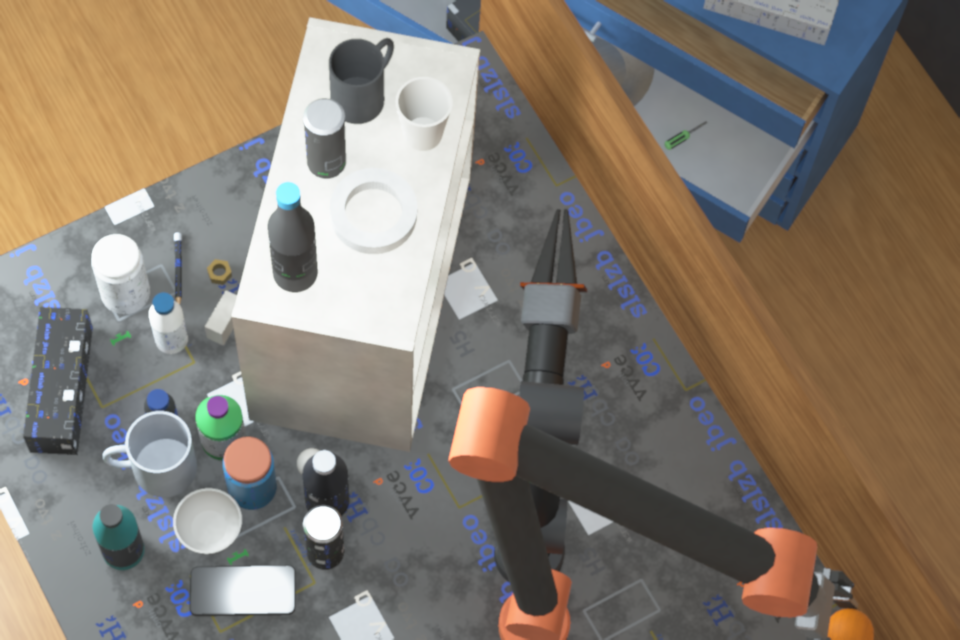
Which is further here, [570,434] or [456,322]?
[456,322]

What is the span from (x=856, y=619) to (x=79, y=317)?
118.4cm

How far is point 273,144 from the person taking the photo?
3430 millimetres

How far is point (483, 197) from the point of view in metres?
3.41

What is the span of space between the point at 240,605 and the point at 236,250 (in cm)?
55.0

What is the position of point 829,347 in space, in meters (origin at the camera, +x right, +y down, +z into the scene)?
(0.627, 0.049, 4.033)

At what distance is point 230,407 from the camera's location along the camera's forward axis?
3136mm

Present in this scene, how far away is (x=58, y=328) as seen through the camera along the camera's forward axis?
3224 mm

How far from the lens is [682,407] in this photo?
10.774 ft

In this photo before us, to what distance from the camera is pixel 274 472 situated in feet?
10.30

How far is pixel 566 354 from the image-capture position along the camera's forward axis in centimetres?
331.0

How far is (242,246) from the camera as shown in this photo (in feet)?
11.02

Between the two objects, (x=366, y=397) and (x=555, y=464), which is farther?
(x=366, y=397)

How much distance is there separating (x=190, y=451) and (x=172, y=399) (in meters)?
0.10

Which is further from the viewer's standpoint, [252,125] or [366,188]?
[252,125]

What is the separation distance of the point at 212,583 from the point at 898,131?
1733mm

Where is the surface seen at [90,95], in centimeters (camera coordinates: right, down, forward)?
(-72.4, -41.7, 418.0)
